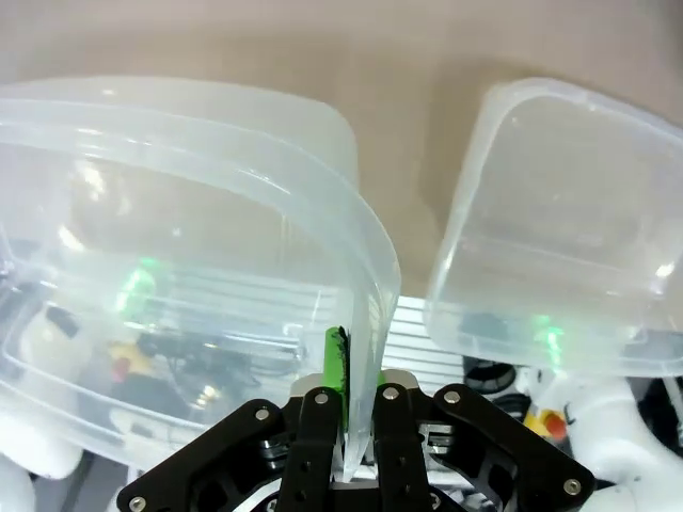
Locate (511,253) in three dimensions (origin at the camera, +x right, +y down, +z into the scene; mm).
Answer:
(159, -10, 340)

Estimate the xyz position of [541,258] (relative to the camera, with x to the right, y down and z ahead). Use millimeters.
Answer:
(191, -5, 338)

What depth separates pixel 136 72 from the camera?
0.276 meters

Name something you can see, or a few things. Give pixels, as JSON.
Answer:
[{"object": "tub wall", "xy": [192, 204]}]

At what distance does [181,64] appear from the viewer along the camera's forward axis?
0.271 m

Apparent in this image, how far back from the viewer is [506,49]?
235 mm

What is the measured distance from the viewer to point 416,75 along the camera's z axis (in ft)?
0.852

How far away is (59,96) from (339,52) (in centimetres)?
28.2

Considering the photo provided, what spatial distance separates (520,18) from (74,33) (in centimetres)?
38.2

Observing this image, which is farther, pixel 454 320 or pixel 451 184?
pixel 454 320

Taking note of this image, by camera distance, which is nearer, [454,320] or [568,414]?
[454,320]

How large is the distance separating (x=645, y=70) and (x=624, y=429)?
0.420 meters

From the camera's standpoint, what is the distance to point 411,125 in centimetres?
28.4

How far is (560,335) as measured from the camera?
394mm

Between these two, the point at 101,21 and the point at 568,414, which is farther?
the point at 568,414

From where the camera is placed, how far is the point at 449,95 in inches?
10.41

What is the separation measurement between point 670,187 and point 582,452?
35.1 cm

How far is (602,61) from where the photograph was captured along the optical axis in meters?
0.222
